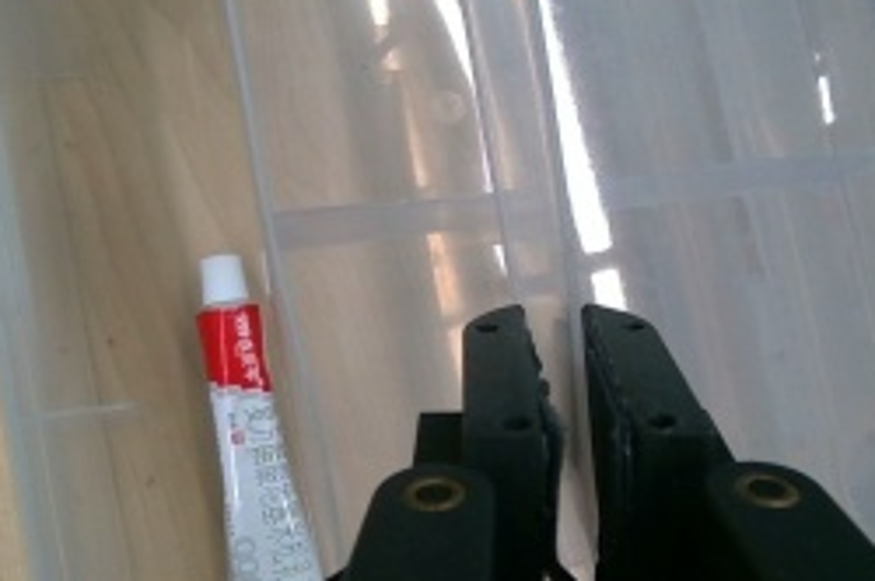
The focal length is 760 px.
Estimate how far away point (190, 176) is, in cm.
26.9
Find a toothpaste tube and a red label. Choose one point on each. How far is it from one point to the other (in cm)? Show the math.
Toothpaste tube: at (271, 547), depth ≈ 24.5 cm
Red label: at (229, 323), depth ≈ 24.5 cm
Gap across the image ≈ 7.4 cm
Depth gap = 24.5 − 24.5 = 0.0 cm
Total distance = √(gap across the image² + depth gap²) = √(7.4² + 0.0²) = 7.4 cm
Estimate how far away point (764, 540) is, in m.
0.066
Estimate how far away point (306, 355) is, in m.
0.274
